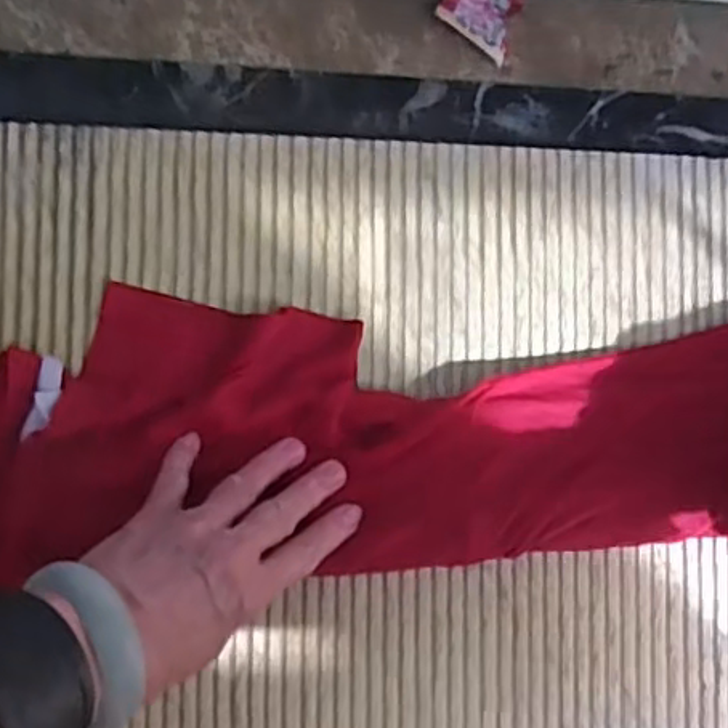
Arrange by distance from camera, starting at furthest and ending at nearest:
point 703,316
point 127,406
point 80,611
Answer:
1. point 703,316
2. point 127,406
3. point 80,611

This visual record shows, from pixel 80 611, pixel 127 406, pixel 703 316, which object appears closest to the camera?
pixel 80 611

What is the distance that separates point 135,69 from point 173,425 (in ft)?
0.66

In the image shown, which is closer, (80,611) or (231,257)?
(80,611)

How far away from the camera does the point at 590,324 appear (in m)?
0.50

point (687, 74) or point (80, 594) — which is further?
point (687, 74)

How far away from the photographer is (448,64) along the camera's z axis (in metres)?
0.53

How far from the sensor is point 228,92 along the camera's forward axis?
0.51m

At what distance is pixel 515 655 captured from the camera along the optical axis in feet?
1.54

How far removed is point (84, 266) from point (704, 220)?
339 mm

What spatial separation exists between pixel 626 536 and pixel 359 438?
0.15 meters

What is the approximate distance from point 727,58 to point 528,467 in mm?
289

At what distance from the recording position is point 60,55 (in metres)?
0.50

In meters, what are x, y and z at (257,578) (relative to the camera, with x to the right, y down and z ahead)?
(-0.046, 0.092, 0.389)

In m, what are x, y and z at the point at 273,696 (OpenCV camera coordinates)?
(-0.045, 0.167, 0.452)

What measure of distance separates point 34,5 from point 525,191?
28.6 centimetres

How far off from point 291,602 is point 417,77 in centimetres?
30.1

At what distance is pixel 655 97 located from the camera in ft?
1.78

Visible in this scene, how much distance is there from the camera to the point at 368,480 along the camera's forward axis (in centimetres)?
45.6

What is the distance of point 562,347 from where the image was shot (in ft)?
1.62

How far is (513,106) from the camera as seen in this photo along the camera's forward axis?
1.738ft

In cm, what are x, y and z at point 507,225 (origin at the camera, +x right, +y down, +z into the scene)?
(7.9, -7.6, 50.1)

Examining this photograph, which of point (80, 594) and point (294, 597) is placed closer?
point (80, 594)
